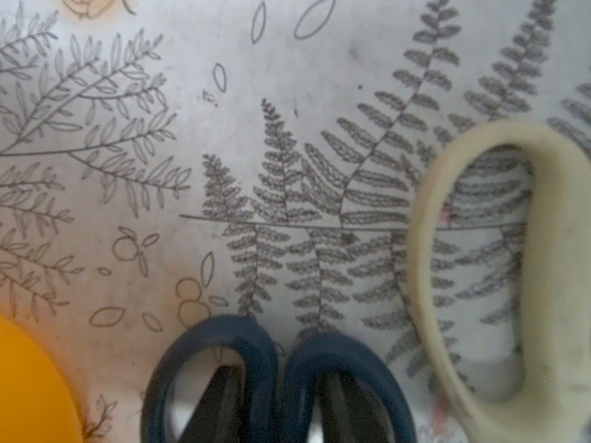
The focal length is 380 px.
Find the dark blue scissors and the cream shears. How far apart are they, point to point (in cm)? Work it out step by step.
Dark blue scissors: pixel (212, 328), depth ≈ 9.4 cm
Cream shears: pixel (560, 241), depth ≈ 8.0 cm
Gap across the image ≈ 7.9 cm
Depth gap = 9.4 - 8.0 = 1.4 cm
Total distance = sqrt(gap across the image^2 + depth gap^2) = sqrt(7.9^2 + 1.4^2) = 8.0 cm
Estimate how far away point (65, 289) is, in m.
0.103
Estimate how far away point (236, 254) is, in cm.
9.7
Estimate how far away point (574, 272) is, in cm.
8.0
